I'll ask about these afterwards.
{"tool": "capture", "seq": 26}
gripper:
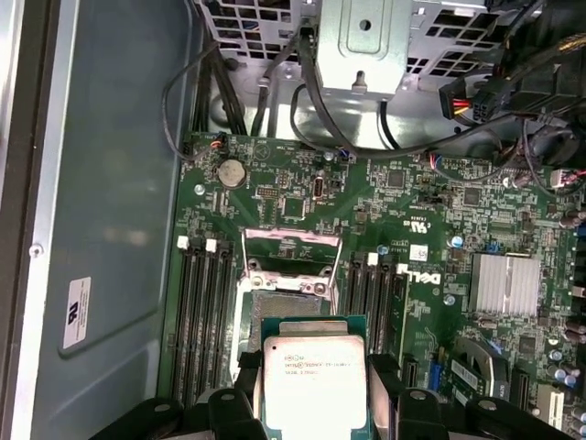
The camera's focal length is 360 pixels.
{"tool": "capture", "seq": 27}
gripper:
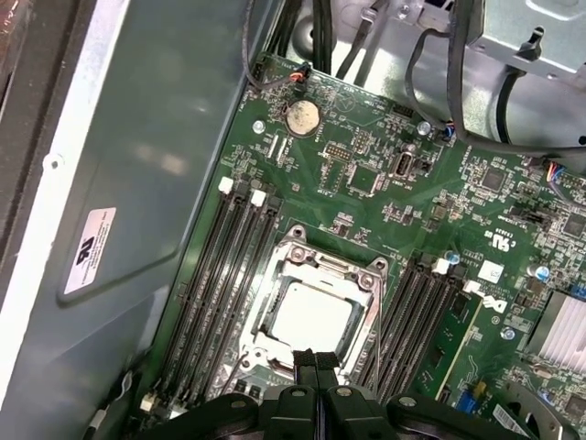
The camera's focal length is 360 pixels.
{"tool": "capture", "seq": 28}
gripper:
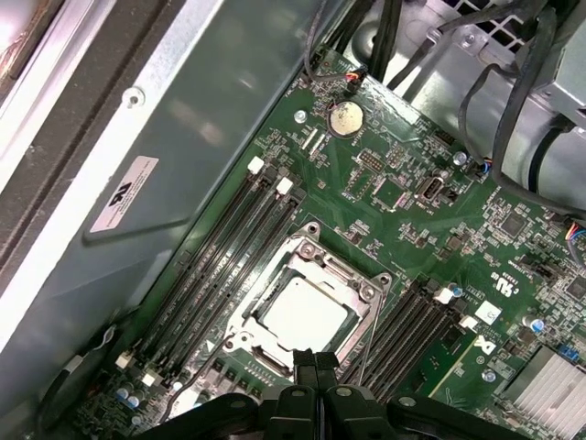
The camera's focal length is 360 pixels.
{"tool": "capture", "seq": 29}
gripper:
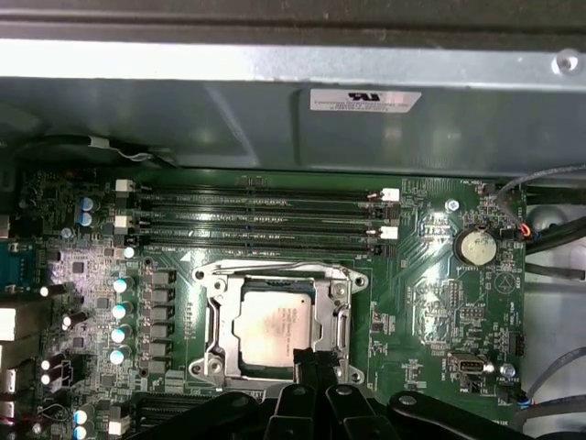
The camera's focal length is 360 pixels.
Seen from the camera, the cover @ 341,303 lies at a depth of 206 mm.
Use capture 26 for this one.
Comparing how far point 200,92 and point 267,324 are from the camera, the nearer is point 267,324.
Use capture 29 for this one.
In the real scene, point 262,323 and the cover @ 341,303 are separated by 46 mm, point to point.
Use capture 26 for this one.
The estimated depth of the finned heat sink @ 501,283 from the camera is 258 mm.
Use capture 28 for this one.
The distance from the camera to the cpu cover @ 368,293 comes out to 225 mm.
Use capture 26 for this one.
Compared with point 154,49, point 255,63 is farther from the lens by 77 mm.
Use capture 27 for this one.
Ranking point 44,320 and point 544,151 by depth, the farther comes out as point 544,151.
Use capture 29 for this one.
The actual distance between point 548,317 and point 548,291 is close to 16 mm.
